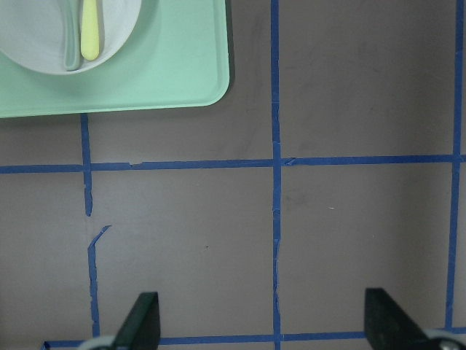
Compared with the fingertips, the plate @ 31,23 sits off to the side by 27 cm to the left.
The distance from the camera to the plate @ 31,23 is 42 cm.
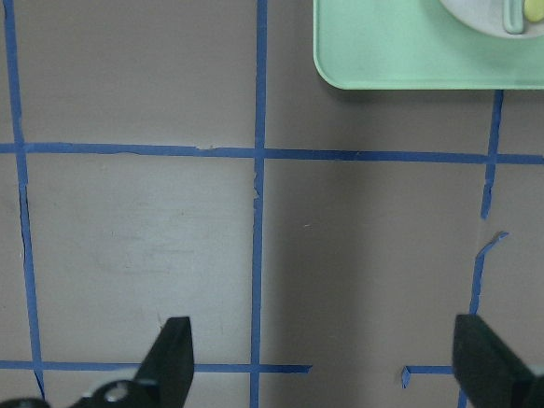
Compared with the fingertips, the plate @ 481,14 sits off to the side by 16 cm to the right.
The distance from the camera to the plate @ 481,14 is 41 cm.
